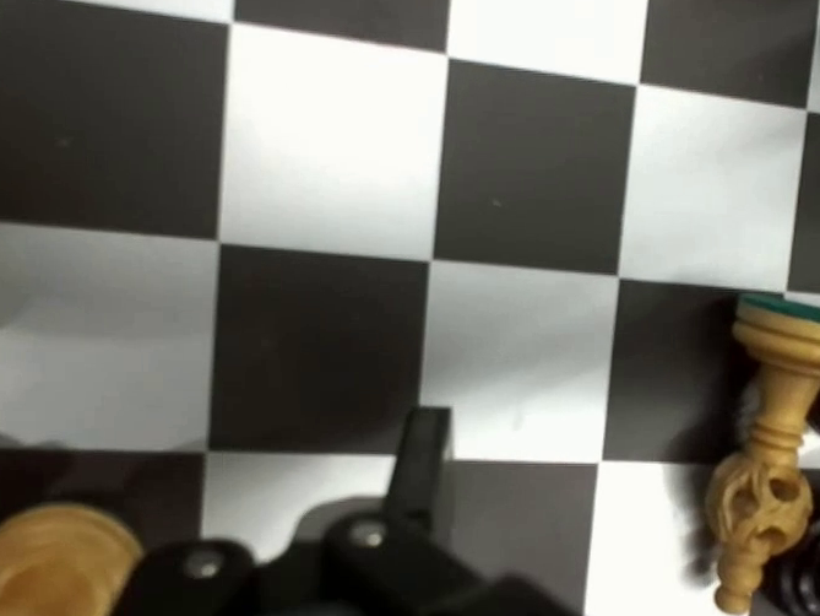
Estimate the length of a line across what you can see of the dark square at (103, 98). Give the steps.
Real size: about 3.8 cm
Opposite edges: (93, 227), (110, 8)
Apparent size = sqrt((110 - 93)^2 + (227 - 8)^2) = 220 px
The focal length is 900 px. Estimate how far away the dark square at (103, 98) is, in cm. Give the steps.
Depth = focal length * real size / apparent size = 900 * 3.8 / 220 = 15.5 cm
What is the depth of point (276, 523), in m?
0.175
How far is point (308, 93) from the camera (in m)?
0.167
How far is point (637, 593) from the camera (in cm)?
19.9
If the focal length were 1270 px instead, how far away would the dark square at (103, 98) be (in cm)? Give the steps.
Depth = focal length * real size / apparent size = 1270 * 3.8 / 220 = 21.9 cm
